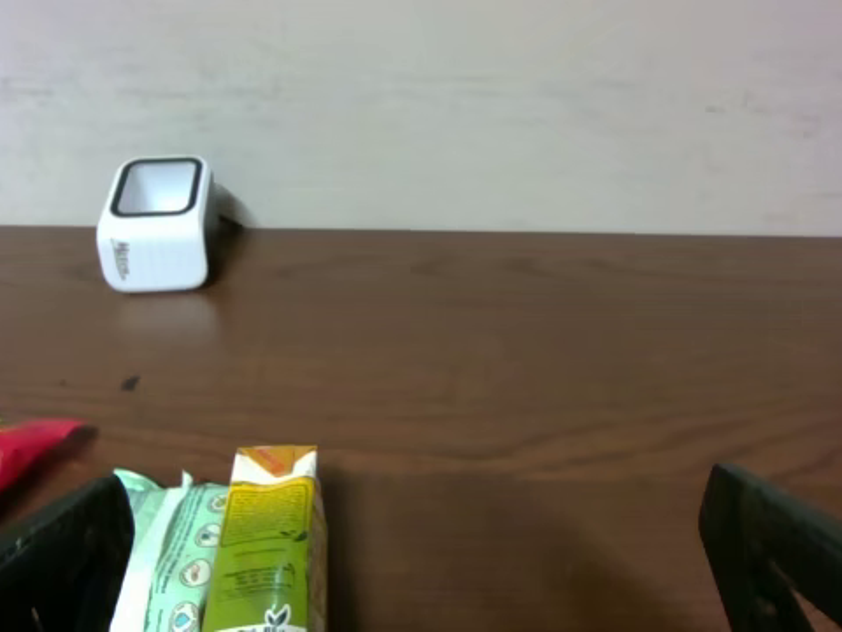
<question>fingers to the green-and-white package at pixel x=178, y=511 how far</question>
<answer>Around 20.0 centimetres, I'd say.</answer>
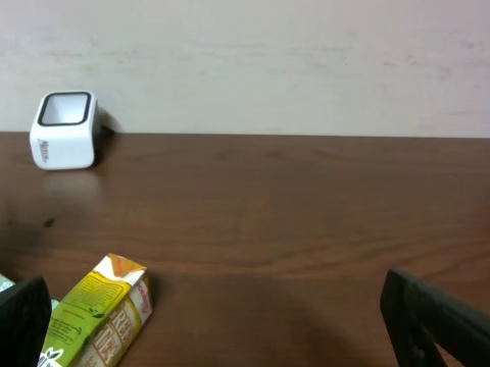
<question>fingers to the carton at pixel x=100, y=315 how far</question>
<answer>Around 14.5 centimetres, I'd say.</answer>
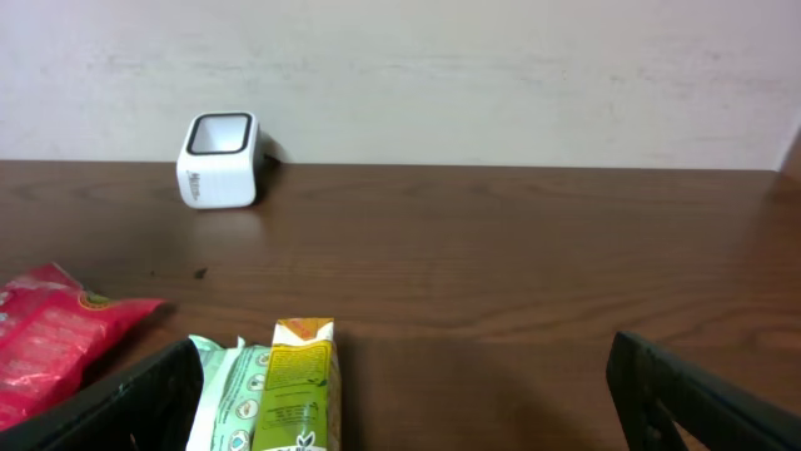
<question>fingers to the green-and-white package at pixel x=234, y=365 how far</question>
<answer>Around 20.0 centimetres, I'd say.</answer>
